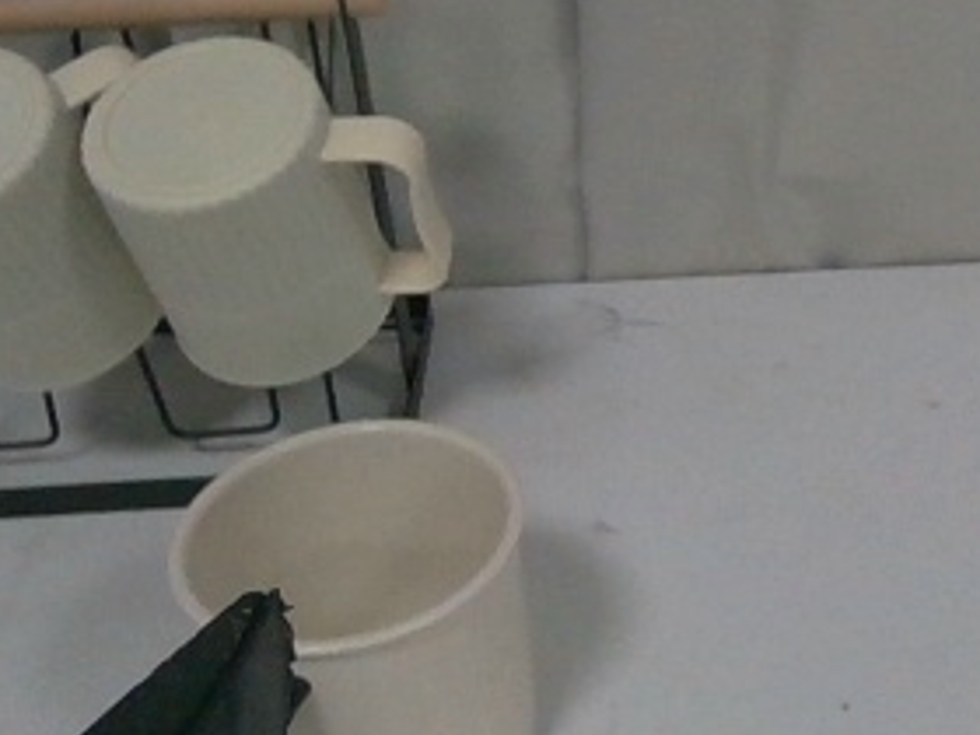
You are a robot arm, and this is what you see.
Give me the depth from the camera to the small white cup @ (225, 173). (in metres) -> It's about 0.42 meters away.
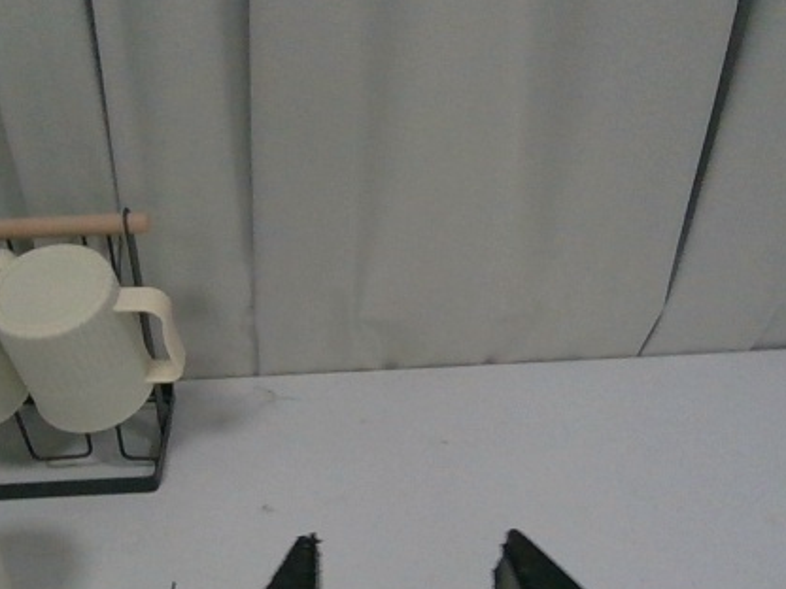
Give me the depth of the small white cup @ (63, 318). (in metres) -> It's about 0.42 meters away.
